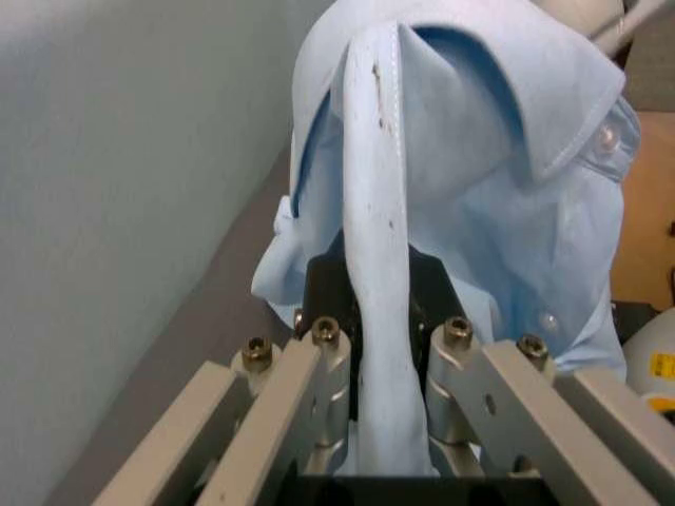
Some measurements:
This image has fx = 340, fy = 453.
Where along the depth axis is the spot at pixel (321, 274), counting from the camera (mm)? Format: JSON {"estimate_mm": 116}
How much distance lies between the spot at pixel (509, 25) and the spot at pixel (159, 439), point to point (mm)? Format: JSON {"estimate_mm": 148}
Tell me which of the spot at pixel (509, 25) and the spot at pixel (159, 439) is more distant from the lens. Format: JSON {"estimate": "spot at pixel (509, 25)"}
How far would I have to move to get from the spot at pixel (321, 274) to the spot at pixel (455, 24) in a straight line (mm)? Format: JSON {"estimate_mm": 84}
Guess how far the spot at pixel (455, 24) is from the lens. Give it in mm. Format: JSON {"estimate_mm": 124}
